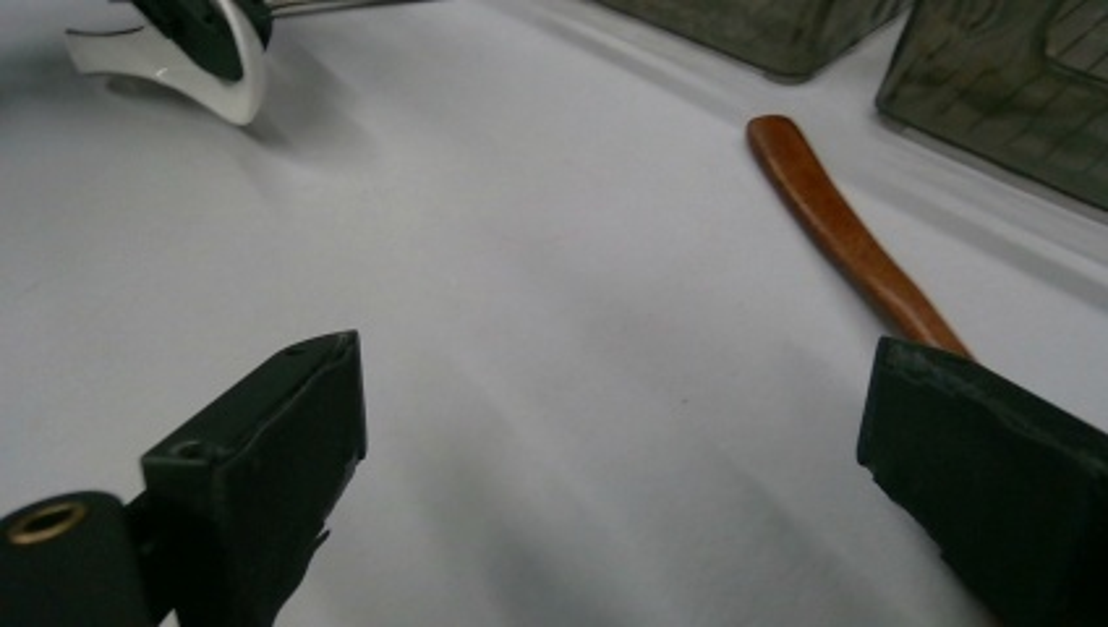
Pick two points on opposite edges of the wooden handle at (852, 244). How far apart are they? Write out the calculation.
True size: about 1.3 cm
Edge pixels: (832, 260), (869, 232)
Size in pixels = sqrt((869 - 832)^2 + (260 - 232)^2) = 46 px
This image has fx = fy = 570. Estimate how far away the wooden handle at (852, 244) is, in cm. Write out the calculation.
Depth = focal length * true size / size in pixels = 570 * 1.3 / 46 = 16.1 cm
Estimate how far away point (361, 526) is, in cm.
12.2
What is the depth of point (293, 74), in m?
0.24
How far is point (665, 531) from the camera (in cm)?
11.5
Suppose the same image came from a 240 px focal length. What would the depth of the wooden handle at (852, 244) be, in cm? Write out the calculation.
Depth = focal length * true size / size in pixels = 240 * 1.3 / 46 = 6.8 cm
